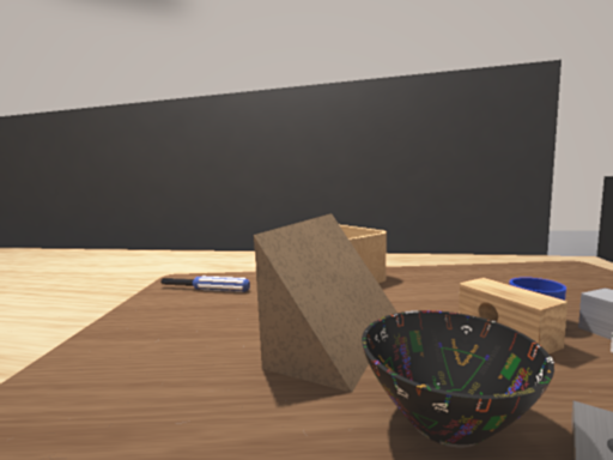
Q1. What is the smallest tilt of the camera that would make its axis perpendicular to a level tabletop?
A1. 81°

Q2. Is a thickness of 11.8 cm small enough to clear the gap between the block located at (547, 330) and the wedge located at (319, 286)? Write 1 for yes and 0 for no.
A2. 0

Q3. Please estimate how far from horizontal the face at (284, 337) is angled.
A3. 90°

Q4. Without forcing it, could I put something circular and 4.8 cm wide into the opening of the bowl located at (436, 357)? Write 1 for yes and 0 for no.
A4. 1

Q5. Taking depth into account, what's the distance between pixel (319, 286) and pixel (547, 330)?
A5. 17.0 cm

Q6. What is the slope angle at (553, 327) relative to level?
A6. 90°

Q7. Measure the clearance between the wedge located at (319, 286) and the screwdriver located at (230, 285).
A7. 11.1 cm

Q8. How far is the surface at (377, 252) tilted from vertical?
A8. 0°

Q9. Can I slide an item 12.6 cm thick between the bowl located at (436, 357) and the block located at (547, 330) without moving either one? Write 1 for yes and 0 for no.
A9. 0

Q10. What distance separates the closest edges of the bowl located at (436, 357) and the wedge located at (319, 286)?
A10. 2.9 cm

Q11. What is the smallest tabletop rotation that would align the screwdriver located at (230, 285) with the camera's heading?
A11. 75°

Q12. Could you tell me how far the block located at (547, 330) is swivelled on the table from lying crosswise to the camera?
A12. 66°

